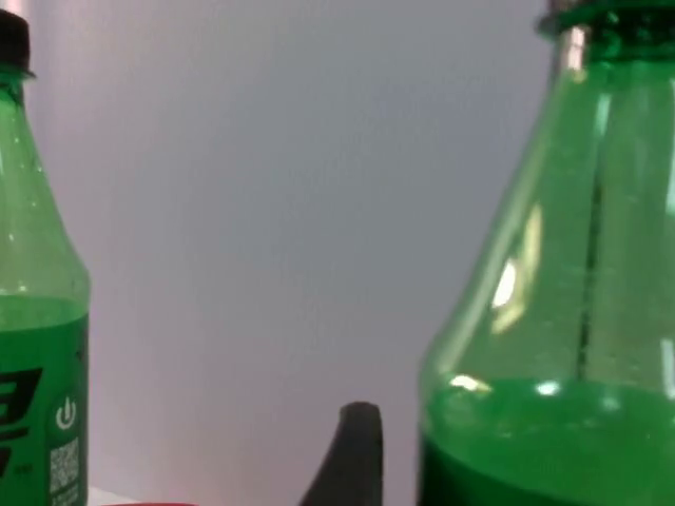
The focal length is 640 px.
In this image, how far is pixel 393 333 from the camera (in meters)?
0.319

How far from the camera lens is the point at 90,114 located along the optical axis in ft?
1.249

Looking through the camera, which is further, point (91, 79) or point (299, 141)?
point (91, 79)

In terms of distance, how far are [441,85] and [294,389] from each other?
17.2 centimetres

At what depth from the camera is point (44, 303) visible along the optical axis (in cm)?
17.9

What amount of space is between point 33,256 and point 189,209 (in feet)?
0.598

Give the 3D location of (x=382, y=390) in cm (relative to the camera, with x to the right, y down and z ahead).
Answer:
(2.3, 6.1, 32.5)

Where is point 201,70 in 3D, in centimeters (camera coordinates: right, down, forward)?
(-7.2, -10.8, 34.5)

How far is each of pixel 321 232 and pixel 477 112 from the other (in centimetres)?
9.6

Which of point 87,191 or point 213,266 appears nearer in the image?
point 213,266

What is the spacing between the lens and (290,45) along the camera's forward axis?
322 millimetres

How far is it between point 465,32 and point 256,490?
263 mm

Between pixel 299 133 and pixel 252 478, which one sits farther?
pixel 252 478

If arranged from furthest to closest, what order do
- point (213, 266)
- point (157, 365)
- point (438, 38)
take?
1. point (157, 365)
2. point (213, 266)
3. point (438, 38)

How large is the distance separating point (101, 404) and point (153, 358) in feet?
0.176

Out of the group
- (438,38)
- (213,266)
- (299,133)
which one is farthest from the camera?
(213,266)

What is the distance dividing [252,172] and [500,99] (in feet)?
0.431

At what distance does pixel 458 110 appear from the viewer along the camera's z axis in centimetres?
29.2

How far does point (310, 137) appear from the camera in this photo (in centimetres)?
32.4

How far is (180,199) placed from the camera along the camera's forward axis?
362 mm

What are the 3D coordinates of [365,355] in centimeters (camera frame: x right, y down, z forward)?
(1.5, 4.3, 32.7)

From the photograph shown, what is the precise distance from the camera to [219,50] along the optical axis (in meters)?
0.339

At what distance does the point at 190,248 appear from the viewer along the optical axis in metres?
0.363
